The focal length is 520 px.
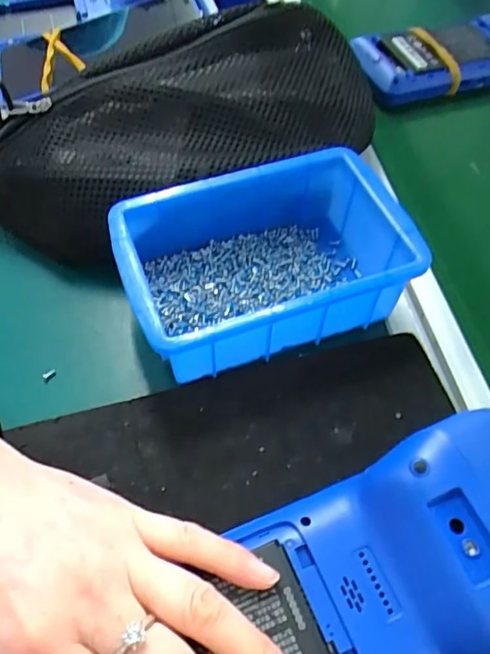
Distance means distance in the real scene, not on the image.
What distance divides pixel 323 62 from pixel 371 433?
0.247 meters

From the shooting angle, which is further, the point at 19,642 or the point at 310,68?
the point at 310,68

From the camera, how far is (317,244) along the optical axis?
326 millimetres

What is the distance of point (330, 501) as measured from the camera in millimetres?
222

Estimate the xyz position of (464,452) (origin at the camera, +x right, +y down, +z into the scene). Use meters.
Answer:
(0.083, 0.048, 0.198)

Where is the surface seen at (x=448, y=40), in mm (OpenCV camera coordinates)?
(181, -254, 463)

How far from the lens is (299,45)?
0.352 meters

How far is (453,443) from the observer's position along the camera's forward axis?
0.200 m

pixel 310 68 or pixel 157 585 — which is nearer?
pixel 157 585

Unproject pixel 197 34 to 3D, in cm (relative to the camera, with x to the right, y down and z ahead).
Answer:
(-3.0, -18.6, 33.3)

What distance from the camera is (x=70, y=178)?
0.289 metres

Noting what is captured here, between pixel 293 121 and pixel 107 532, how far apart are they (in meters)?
0.261

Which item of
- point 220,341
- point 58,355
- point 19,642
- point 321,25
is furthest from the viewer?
point 321,25

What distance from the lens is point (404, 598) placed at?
0.194 meters

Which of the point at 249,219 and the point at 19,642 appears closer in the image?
the point at 19,642

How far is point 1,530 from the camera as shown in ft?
0.584

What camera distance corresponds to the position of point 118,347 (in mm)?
291

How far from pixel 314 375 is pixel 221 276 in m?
0.083

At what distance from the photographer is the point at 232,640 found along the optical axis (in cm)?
17.6

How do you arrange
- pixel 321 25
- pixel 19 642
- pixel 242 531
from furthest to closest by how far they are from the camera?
pixel 321 25 → pixel 242 531 → pixel 19 642

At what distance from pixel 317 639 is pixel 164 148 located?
0.841 feet

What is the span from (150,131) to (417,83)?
9.54 inches

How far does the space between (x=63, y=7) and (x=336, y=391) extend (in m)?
0.395
